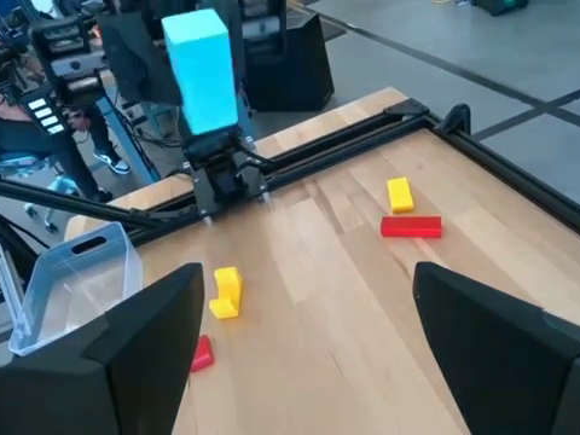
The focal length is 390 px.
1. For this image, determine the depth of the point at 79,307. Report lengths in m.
About 0.589 metres
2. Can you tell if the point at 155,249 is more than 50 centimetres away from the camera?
Yes
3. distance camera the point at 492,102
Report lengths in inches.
About 88.4 inches
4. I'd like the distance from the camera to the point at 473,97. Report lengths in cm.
About 233.3 centimetres
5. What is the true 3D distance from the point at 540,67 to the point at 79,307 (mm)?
About 2777 millimetres
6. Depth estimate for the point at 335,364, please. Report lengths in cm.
About 41.9 centimetres
